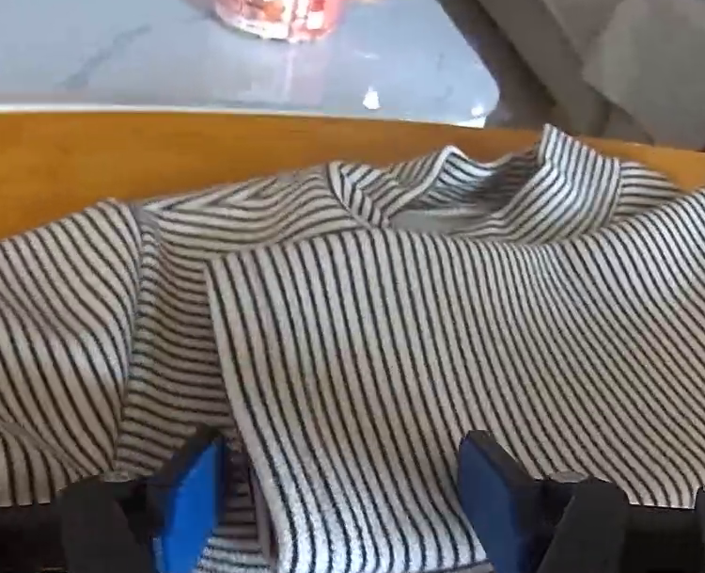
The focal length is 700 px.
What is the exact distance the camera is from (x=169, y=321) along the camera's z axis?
0.580ft

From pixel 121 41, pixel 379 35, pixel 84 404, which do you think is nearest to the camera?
pixel 84 404

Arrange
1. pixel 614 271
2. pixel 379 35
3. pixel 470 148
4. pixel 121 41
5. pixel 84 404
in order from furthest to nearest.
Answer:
1. pixel 379 35
2. pixel 121 41
3. pixel 470 148
4. pixel 614 271
5. pixel 84 404

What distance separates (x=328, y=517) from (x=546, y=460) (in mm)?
55

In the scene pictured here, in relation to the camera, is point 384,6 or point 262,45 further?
point 384,6

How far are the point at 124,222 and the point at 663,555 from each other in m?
0.156

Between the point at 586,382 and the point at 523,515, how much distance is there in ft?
0.240

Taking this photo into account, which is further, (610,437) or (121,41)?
(121,41)

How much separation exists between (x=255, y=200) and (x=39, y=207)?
8.0 cm

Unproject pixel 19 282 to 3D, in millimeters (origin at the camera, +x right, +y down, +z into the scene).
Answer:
(-86, -1, 168)

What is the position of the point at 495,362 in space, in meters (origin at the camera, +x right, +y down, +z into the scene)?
(0.034, 0.018, 0.166)

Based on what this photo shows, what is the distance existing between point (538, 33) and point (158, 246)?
1456 millimetres

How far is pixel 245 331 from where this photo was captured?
0.153 m

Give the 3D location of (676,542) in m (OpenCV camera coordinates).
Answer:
(0.047, 0.037, 0.089)

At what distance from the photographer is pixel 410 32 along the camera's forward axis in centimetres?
67.2

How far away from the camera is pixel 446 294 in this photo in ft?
0.562

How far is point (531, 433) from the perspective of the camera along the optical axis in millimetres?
159

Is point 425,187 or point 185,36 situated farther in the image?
point 185,36

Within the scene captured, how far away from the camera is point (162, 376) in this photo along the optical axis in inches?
6.40

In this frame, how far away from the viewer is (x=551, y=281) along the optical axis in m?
0.196

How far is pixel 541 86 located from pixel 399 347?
1.475 meters

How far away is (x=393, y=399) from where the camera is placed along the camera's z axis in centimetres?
15.1

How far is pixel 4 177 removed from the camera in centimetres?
23.1
